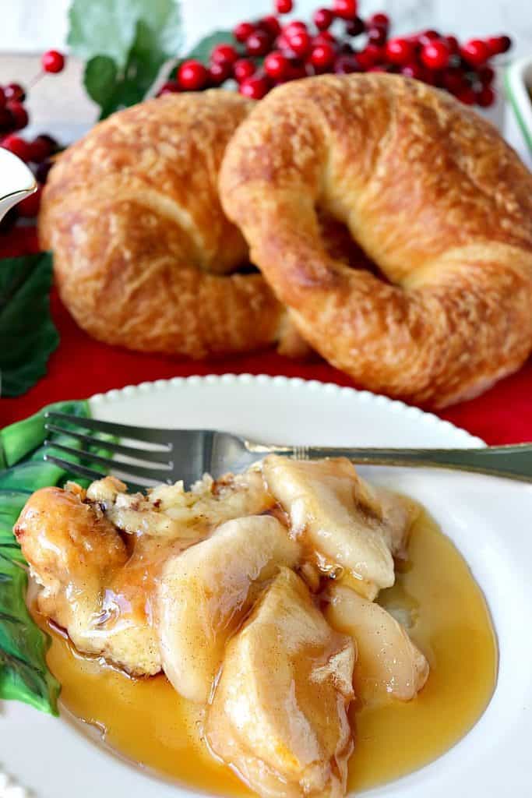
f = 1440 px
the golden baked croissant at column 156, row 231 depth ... 25.2 in
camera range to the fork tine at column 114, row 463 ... 21.6 in
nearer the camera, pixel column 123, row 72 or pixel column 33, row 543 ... Pixel column 33, row 543
